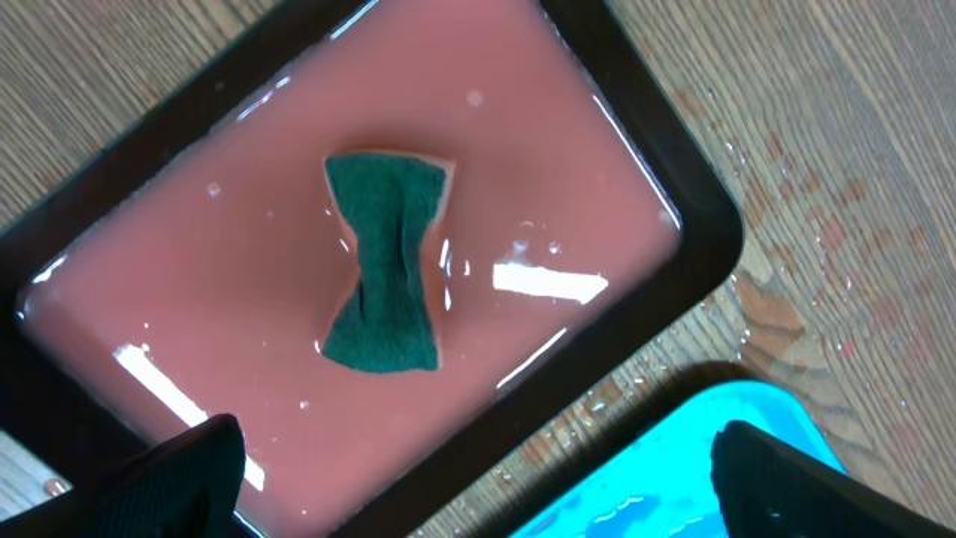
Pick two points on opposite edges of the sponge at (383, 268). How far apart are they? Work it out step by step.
Physical size ≈ 8.9 cm
Edges: (382, 373), (386, 154)
Size in the image = √((386 − 382)² + (373 − 154)²) = 219 px
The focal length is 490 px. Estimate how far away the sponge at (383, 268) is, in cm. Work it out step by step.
Depth = focal length × physical size / size in the image = 490 × 8.9 / 219 = 19.9 cm
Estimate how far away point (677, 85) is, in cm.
22.7
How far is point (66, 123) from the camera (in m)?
0.198
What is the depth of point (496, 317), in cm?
22.9
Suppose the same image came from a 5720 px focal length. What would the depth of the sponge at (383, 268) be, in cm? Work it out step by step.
Depth = focal length × physical size / size in the image = 5720 × 8.9 / 219 = 232.5 cm
